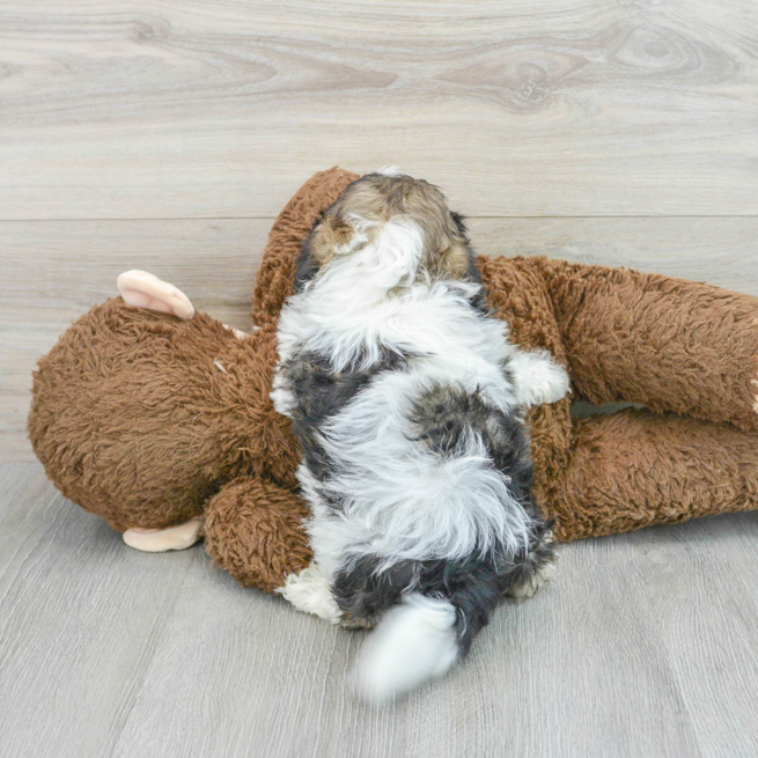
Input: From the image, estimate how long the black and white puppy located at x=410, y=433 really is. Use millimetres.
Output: Approx. 324 millimeters.
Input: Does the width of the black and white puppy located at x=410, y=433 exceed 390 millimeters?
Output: No.
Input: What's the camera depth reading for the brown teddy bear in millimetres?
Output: Approx. 761 millimeters.
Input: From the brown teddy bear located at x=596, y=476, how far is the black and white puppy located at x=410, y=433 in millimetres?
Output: Approx. 177 millimeters.
